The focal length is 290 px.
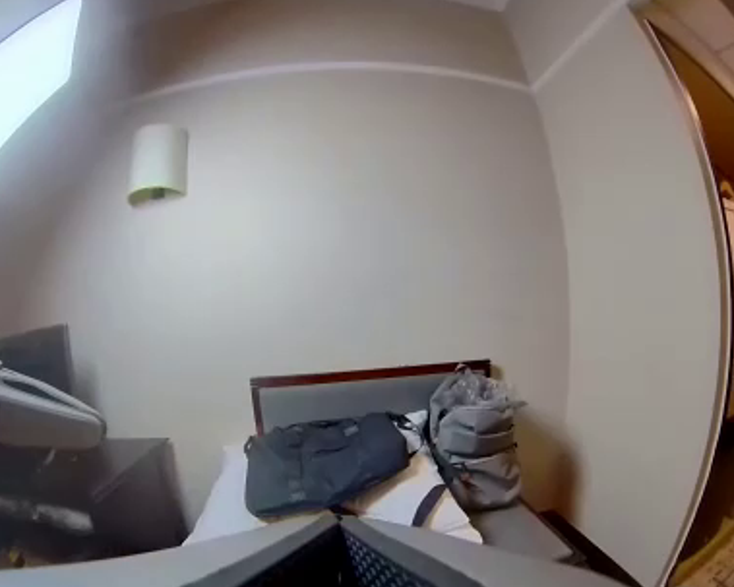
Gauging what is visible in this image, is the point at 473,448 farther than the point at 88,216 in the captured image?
No

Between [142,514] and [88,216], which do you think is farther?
[88,216]

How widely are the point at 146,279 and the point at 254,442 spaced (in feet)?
2.450

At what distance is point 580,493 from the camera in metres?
0.971

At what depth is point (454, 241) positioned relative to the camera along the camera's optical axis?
1.131 m

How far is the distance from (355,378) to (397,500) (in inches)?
17.67

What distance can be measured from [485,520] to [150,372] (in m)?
1.274

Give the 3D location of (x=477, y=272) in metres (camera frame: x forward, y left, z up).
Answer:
(1.132, -0.423, 0.091)

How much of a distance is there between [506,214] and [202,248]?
118.1 cm

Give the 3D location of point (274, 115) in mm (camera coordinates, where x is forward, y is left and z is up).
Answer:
(1100, 344, 720)

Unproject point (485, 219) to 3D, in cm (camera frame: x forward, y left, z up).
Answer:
(116.4, -46.4, 30.1)

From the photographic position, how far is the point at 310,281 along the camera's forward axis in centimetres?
103.4

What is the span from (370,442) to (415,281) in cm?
59.3

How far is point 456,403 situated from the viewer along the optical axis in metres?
0.875

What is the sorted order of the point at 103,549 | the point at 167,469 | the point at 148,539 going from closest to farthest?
1. the point at 103,549
2. the point at 148,539
3. the point at 167,469

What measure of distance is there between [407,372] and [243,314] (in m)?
0.626

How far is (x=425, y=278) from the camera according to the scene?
1.095 metres

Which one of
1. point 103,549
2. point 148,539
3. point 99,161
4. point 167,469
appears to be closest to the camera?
point 103,549

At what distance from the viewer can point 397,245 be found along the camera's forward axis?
3.594 feet

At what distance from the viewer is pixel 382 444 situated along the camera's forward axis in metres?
0.711

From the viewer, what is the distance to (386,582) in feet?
0.197

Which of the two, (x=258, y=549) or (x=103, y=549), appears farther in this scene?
(x=103, y=549)

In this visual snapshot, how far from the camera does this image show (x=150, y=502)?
0.709 m
